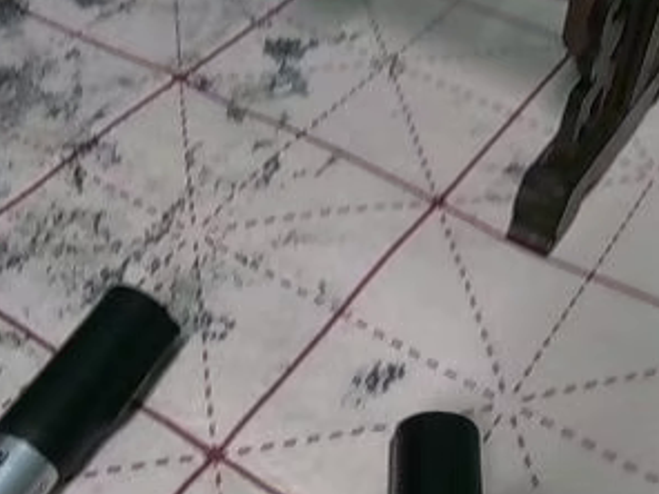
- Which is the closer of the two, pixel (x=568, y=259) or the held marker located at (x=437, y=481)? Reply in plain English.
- It looks like the held marker located at (x=437, y=481) is nearer.
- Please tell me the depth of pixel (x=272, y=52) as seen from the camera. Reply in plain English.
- About 30.5 centimetres.
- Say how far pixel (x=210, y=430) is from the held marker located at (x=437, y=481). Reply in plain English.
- Just about 6.8 centimetres.
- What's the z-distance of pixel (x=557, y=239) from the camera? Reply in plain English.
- Roughly 23.8 centimetres.
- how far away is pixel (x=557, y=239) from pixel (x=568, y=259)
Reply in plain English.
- Straight line: 0.6 centimetres.
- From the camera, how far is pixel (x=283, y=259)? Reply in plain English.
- It's roughly 23.9 centimetres from the lens.
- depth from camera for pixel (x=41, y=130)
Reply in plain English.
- Depth: 27.8 centimetres.
